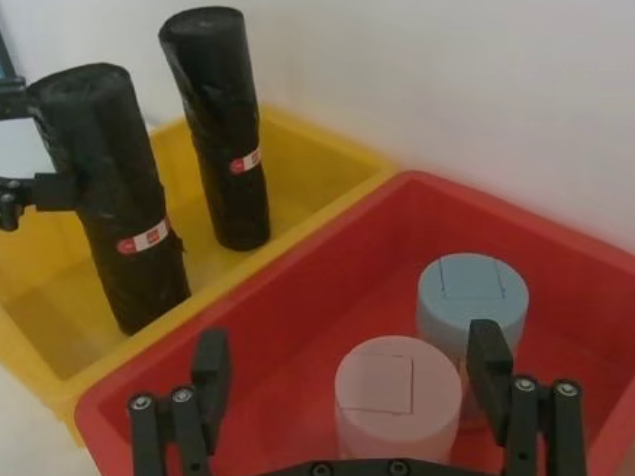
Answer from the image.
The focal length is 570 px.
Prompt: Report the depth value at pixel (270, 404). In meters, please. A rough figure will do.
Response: about 0.32 m

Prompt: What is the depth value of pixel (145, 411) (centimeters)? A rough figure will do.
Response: about 14 cm

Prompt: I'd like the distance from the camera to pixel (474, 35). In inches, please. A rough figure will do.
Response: about 12 in

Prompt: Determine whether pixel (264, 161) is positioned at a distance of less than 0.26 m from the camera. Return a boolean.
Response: false

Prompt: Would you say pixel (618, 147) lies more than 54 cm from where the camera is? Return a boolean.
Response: false

